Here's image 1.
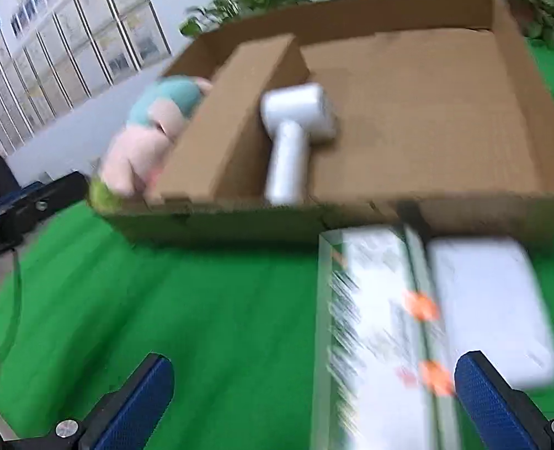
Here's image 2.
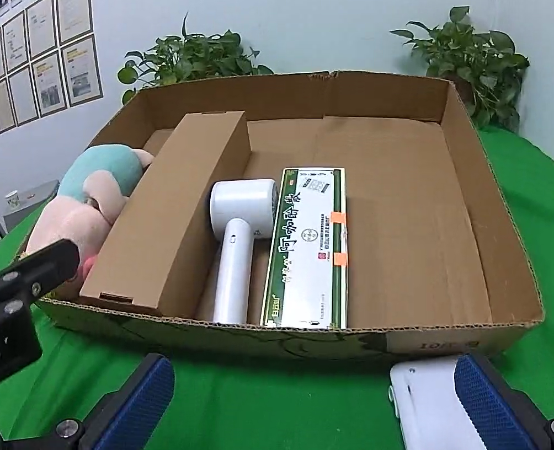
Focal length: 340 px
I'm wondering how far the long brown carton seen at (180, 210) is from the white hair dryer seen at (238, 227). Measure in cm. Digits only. 5.5
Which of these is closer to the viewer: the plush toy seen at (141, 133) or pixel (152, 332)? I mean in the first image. pixel (152, 332)
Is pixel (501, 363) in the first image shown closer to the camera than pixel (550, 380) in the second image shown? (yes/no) Yes.
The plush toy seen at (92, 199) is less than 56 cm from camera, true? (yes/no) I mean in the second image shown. Yes.
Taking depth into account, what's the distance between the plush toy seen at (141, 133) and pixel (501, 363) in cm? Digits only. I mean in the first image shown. 36.2
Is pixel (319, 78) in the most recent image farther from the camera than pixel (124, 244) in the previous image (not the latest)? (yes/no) Yes.
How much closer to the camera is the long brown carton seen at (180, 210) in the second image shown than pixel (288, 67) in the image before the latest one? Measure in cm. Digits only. 5.1
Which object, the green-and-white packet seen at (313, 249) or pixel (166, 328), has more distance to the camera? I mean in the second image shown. green-and-white packet seen at (313, 249)
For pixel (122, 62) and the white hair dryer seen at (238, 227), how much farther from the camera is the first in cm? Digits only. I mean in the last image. 101.2
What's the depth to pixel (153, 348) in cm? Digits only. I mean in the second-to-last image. 22.8
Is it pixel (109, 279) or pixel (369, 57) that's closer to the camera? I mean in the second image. pixel (109, 279)
